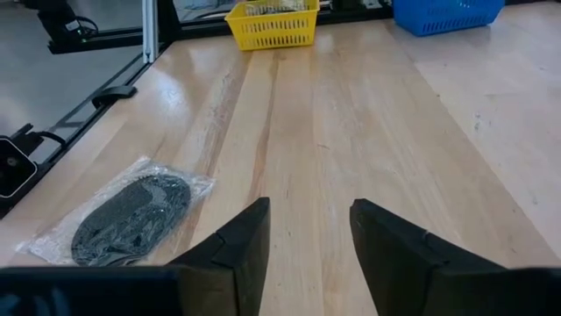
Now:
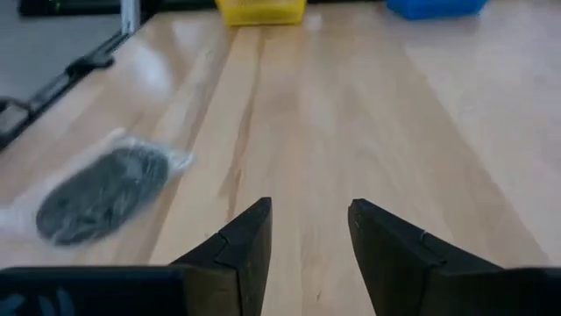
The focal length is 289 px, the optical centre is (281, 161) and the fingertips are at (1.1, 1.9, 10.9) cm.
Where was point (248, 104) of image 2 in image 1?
[265, 126]
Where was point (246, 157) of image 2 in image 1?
[265, 179]
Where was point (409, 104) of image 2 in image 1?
[422, 120]
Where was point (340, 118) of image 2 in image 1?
[354, 136]
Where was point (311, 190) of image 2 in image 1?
[329, 209]
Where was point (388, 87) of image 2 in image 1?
[401, 104]
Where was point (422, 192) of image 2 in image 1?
[438, 207]
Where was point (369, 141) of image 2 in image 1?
[384, 158]
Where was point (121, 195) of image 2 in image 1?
[148, 223]
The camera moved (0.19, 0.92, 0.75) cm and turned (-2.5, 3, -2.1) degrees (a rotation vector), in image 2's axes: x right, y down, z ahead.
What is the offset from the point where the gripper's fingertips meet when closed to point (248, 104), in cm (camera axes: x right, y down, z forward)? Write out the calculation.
In image 1: (265, 126)
Lens distortion: small
Without the rotation = (265, 126) rotated by (2.5, -3, 2.1) degrees = (251, 112)
Shift in y = 112 - 104 = 8 px, too small to triangulate
Depth by eye ≈ 30.3 cm
Right of the camera = (x - centre x) × depth / focal length = (248 - 281) × 30.3 / 289 = -3.5 cm
Down from the camera = (y - centre y) × depth / focal length = (104 - 161) × 30.3 / 289 = -6.0 cm
Offset = (right, down, depth) - fingertips = (-3.5, -6.0, 30.3) - (1.1, 1.9, 10.9) = (-4.6, -7.9, 19.4) cm
Is that point where the fingertips would close? no
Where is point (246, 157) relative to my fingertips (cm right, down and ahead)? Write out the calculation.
In image 1: (265, 179)
Lens distortion: small
Without the rotation = (265, 179) rotated by (2.5, -3, 2.1) degrees = (249, 166)
Shift in y = 166 - 157 = 9 px, too small to triangulate
Depth by eye ≈ 24.3 cm
Right of the camera = (x - centre x) × depth / focal length = (246 - 281) × 24.3 / 289 = -2.9 cm
Down from the camera = (y - centre y) × depth / focal length = (157 - 161) × 24.3 / 289 = -0.3 cm
Offset = (right, down, depth) - fingertips = (-2.9, -0.3, 24.3) - (1.1, 1.9, 10.9) = (-4.0, -2.2, 13.4) cm
Is that point where the fingertips would close? no
